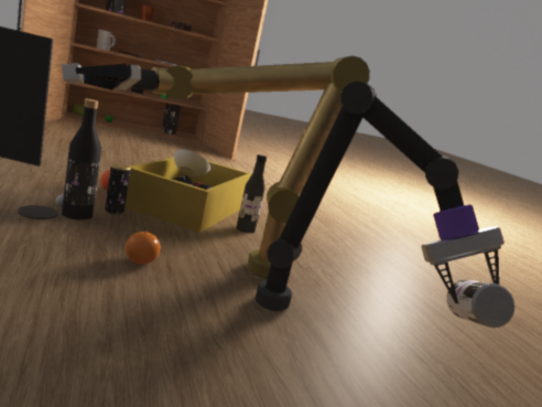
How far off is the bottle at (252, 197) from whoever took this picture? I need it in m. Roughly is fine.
1.34

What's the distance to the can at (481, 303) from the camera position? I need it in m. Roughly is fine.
0.78

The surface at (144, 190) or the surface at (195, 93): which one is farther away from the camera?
surface at (144, 190)

